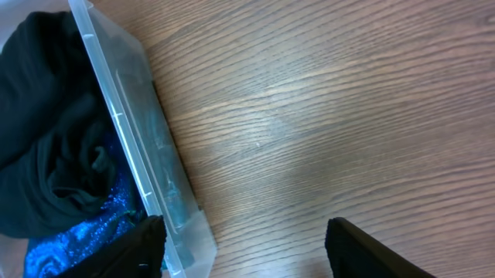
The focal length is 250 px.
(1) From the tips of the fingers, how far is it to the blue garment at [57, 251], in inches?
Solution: roughly 11.0 in
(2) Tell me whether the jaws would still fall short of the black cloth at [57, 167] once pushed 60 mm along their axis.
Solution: yes
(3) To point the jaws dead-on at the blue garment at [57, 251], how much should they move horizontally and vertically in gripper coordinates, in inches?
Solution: 8.0 in left, 5.9 in down
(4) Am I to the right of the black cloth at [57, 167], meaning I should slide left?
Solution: yes
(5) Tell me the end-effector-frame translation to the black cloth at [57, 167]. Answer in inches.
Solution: 7.0 in left, 2.0 in down, 5.1 in forward
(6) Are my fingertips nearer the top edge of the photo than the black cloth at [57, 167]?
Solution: no
